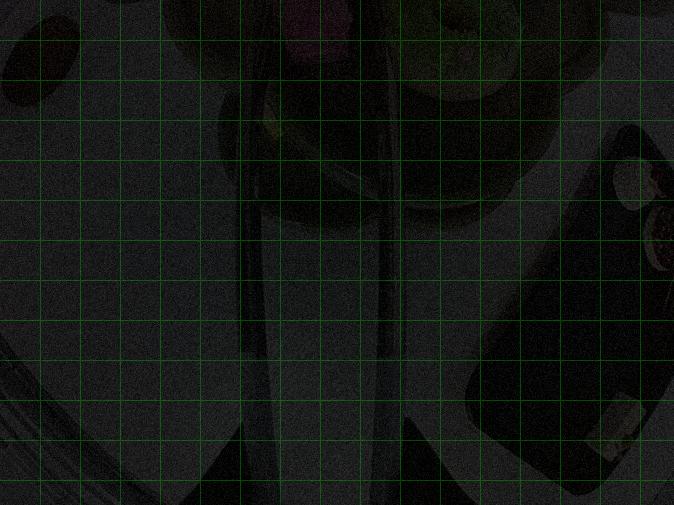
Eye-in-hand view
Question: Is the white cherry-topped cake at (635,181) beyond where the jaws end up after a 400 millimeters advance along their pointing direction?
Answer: Nope.

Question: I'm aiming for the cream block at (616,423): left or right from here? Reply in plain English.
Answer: It's right for the cream block at (616,423).

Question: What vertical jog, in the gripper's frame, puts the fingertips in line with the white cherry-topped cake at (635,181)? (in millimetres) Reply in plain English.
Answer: Nudge it 35 millimeters up.

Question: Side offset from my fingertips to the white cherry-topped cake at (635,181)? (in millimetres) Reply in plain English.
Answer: Estimate: 299 millimeters to the right.

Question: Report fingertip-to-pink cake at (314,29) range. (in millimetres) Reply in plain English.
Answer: Looks like 140 millimeters.

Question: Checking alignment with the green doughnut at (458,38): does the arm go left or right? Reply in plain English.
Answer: Right.

